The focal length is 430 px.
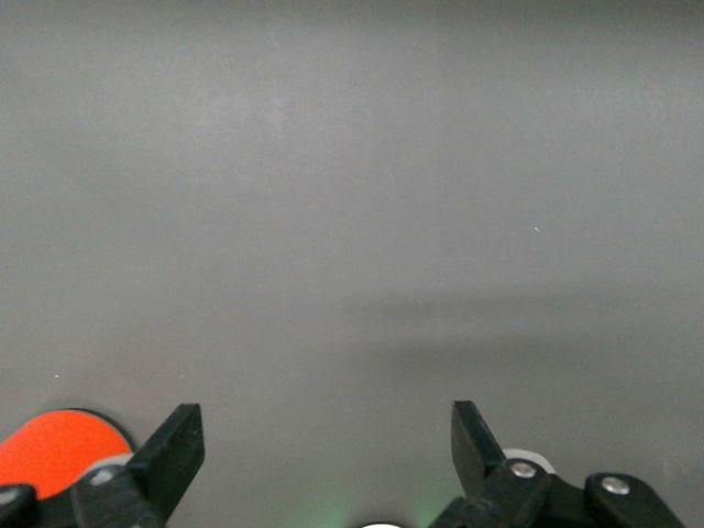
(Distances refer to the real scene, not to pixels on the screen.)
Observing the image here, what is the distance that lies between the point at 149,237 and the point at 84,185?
0.11 meters

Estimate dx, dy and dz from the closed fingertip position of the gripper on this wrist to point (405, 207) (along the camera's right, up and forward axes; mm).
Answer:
(78, 146, 415)

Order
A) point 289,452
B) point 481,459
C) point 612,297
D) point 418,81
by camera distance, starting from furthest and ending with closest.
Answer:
point 289,452 → point 612,297 → point 418,81 → point 481,459

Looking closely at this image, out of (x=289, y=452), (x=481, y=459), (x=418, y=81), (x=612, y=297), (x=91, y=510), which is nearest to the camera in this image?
(x=91, y=510)

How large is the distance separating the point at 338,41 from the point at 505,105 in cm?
23.1

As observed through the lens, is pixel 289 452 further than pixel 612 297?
Yes

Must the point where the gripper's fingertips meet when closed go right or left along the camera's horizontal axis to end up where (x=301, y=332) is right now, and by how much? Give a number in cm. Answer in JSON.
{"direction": "left", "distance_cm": 6.6}

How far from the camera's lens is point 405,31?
538 mm

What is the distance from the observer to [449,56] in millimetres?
544

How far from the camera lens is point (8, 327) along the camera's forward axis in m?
0.60

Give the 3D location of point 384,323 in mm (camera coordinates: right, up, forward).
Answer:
(41, -79, 610)

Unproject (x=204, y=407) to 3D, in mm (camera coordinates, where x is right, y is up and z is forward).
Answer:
(-225, -207, 632)

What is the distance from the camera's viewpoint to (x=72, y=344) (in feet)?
2.00

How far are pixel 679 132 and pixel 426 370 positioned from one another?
1.542 ft

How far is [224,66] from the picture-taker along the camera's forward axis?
0.54 metres

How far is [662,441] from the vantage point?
64.9 centimetres

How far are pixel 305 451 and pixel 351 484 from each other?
91 mm

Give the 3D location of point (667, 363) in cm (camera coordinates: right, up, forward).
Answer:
(46.2, -14.0, 62.6)

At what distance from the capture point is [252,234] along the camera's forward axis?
1.916 ft

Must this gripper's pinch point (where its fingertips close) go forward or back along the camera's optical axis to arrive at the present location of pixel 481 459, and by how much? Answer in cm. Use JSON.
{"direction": "back", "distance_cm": 4.8}

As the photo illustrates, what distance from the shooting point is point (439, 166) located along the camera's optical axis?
0.57 meters

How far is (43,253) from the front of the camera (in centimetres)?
58.5

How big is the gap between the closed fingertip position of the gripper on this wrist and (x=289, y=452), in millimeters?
537

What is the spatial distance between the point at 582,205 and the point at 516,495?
0.57 metres

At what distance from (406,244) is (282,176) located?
0.629 ft
